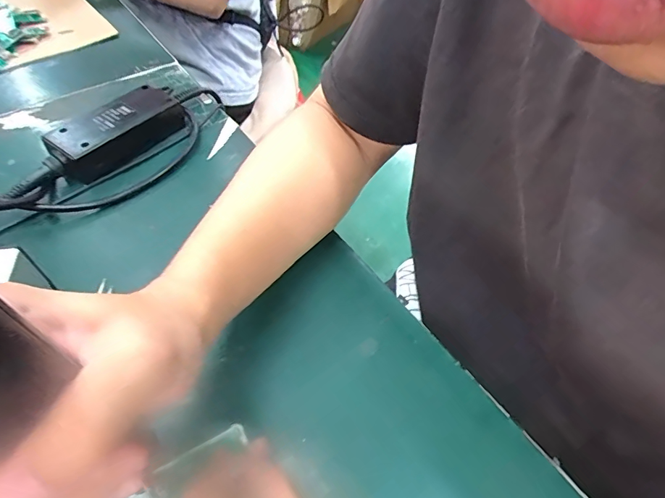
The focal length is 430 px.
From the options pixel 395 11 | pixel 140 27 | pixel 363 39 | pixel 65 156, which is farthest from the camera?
pixel 140 27

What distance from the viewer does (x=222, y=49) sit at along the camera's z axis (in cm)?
78.3

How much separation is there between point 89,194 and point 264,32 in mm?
640

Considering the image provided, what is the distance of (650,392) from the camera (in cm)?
22.0

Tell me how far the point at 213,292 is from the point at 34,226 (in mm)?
229

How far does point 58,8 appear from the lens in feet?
2.194

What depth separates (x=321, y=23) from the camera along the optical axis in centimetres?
175.8

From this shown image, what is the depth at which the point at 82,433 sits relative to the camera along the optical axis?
0.129 metres

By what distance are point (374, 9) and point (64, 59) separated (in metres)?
0.429

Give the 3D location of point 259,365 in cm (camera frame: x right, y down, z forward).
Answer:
(-4.8, 7.6, 28.5)

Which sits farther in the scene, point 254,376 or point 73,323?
point 254,376

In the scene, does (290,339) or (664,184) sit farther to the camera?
(290,339)

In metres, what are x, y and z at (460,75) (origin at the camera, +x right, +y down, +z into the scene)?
(0.074, -0.101, 0.252)

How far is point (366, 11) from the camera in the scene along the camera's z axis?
0.968ft

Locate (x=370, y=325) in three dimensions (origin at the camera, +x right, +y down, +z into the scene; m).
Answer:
(0.027, 0.055, 0.311)

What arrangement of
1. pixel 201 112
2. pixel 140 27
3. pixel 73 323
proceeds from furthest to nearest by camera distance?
1. pixel 140 27
2. pixel 201 112
3. pixel 73 323

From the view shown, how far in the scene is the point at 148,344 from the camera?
15.7 centimetres

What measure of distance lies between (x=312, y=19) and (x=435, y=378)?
1.739m

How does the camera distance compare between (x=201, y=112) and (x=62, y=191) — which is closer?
(x=62, y=191)

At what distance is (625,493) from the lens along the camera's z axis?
0.290 m

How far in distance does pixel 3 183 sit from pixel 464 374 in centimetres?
43.3

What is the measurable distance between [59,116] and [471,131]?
0.425 metres

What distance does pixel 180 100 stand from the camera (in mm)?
443
